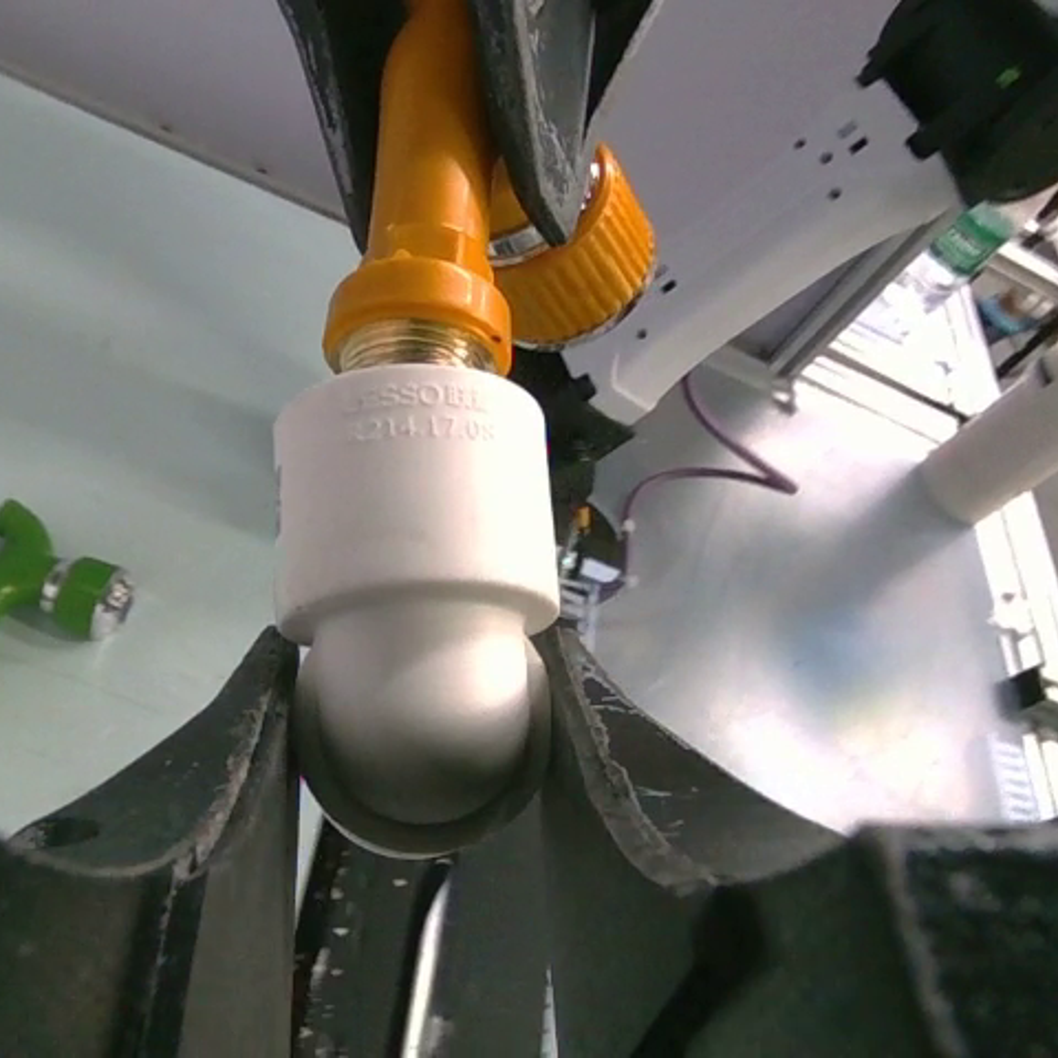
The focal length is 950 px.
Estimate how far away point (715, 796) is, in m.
0.08
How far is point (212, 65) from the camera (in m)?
0.74
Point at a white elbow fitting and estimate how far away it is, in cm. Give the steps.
Location: (415, 534)
Edges: (417, 364), (417, 856)
Span in pixels = 856 - 364 = 492 px
Real span ≈ 6.0 cm
Depth = focal length · real span / span in pixels = 950 · 6.0 / 492 = 11.6 cm
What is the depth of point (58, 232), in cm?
62.5
